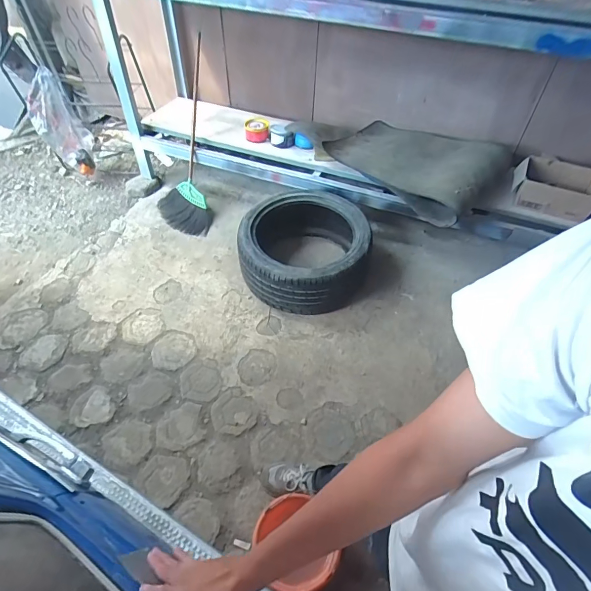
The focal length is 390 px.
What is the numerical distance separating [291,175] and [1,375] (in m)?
1.55

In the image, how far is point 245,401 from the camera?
153.5 cm

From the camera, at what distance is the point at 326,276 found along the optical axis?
163.2cm

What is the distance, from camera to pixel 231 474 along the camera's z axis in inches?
54.03

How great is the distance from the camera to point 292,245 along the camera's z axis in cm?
208.8

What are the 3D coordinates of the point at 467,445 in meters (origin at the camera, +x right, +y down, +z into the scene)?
(0.143, 0.125, 0.326)

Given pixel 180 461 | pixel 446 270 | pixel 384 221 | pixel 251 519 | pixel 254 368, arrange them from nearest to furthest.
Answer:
pixel 251 519 → pixel 180 461 → pixel 254 368 → pixel 446 270 → pixel 384 221

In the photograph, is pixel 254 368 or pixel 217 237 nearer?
pixel 254 368

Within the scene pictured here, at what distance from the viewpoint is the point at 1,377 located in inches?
62.01

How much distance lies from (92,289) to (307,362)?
1.10 m

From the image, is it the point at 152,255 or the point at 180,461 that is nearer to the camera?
the point at 180,461

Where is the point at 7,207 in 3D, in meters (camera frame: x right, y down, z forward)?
(-1.716, -0.526, 2.334)

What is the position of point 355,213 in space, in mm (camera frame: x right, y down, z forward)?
(292, -400, 1905)

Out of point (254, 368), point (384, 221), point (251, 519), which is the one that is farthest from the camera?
point (384, 221)

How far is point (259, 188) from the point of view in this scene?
2.36 meters

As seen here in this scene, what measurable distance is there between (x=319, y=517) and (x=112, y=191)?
2474 mm

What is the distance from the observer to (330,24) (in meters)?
1.43

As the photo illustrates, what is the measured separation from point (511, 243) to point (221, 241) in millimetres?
1416

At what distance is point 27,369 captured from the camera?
160.0 centimetres

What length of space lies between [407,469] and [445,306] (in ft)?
5.05

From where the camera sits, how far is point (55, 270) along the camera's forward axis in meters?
1.99

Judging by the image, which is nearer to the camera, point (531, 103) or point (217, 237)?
point (531, 103)

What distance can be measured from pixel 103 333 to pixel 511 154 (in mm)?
2027
